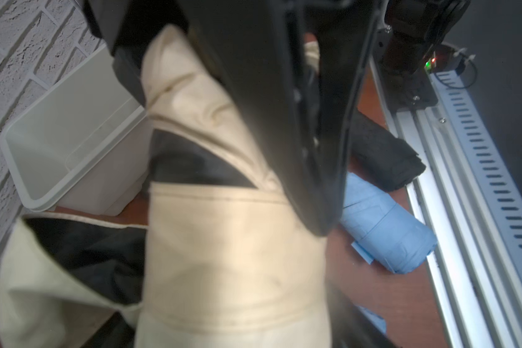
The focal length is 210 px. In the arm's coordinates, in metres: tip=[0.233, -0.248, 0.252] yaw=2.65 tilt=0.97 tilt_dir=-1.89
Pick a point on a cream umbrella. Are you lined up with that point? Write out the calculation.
Cream umbrella: at (229, 265)
Going straight down, the gripper lands at: (280, 284)
Gap right in the picture ≈ 0.010 m (measured parallel to the ground, though from here the point appears left of the landing spot)
Gap up in the picture ≈ 0.004 m
Picture right, in the arm's axes = (cos(yaw), sin(yaw)) = (cos(2.65), sin(2.65)) = (-0.882, 0.472)
Picture up, in the arm's axes = (-sin(yaw), cos(yaw)) = (-0.472, -0.882)
Move = gap right · picture right + gap up · picture up = 0.010 · (-0.882, 0.472) + 0.004 · (-0.472, -0.882) = (-0.011, 0.001) m
New position = tip + move = (0.233, -0.248) + (-0.011, 0.001) = (0.222, -0.247) m
Length of the move = √((-0.011)² + 0.001²) = 0.011 m
Lined up (within 0.02 m)? 0.011 < 0.02, so yes
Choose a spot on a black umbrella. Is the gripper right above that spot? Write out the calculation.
Black umbrella: at (387, 155)
Going straight down, the gripper lands at: (280, 284)
Gap right in the picture ≈ 0.169 m
Gap up in the picture ≈ 0.152 m
Picture right, in the arm's axes = (cos(yaw), sin(yaw)) = (cos(2.65), sin(2.65)) = (-0.882, 0.472)
Picture up, in the arm's axes = (-sin(yaw), cos(yaw)) = (-0.472, -0.882)
Move = gap right · picture right + gap up · picture up = 0.169 · (-0.882, 0.472) + 0.152 · (-0.472, -0.882) = (-0.221, -0.054) m
New position = tip + move = (0.233, -0.248) + (-0.221, -0.054) = (0.012, -0.302) m
Length of the move = √((-0.221)² + (-0.054)²) = 0.228 m
Lined up (within 0.02 m)? 0.228 ≥ 0.02, so no
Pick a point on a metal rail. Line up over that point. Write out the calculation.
Metal rail: at (461, 201)
Going straight down, the gripper lands at: (280, 284)
Gap right in the picture ≈ 0.258 m
Gap up in the picture ≈ 0.095 m
Picture right, in the arm's axes = (cos(yaw), sin(yaw)) = (cos(2.65), sin(2.65)) = (-0.882, 0.472)
Picture up, in the arm's axes = (-sin(yaw), cos(yaw)) = (-0.472, -0.882)
Move = gap right · picture right + gap up · picture up = 0.258 · (-0.882, 0.472) + 0.095 · (-0.472, -0.882) = (-0.272, 0.038) m
New position = tip + move = (0.233, -0.248) + (-0.272, 0.038) = (-0.039, -0.210) m
Length of the move = √((-0.272)² + 0.038²) = 0.275 m
Lined up to begin with (within 0.02 m)? 0.275 ≥ 0.02, so no
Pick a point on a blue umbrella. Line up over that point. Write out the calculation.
Blue umbrella: at (387, 227)
Going straight down, the gripper lands at: (280, 284)
Gap right in the picture ≈ 0.143 m
Gap up in the picture ≈ 0.059 m
Picture right, in the arm's axes = (cos(yaw), sin(yaw)) = (cos(2.65), sin(2.65)) = (-0.882, 0.472)
Picture up, in the arm's axes = (-sin(yaw), cos(yaw)) = (-0.472, -0.882)
Move = gap right · picture right + gap up · picture up = 0.143 · (-0.882, 0.472) + 0.059 · (-0.472, -0.882) = (-0.154, 0.015) m
New position = tip + move = (0.233, -0.248) + (-0.154, 0.015) = (0.079, -0.233) m
Length of the move = √((-0.154)² + 0.015²) = 0.155 m
Lined up to begin with (within 0.02 m)? 0.155 ≥ 0.02, so no
